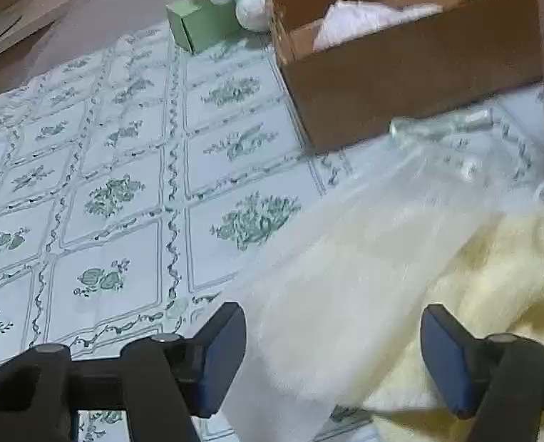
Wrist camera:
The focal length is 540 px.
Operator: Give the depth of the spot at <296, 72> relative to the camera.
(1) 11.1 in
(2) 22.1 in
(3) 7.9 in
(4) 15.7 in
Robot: (1)
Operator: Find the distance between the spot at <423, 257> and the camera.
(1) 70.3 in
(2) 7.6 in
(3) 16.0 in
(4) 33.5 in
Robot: (2)
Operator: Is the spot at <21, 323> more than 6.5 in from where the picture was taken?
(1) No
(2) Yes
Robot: (2)
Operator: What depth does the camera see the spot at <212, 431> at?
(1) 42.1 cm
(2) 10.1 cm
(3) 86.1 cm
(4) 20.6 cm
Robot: (4)
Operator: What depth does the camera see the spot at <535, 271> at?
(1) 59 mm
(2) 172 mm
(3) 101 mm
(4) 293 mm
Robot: (2)
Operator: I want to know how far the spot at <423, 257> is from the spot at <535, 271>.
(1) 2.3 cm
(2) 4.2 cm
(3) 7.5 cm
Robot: (2)
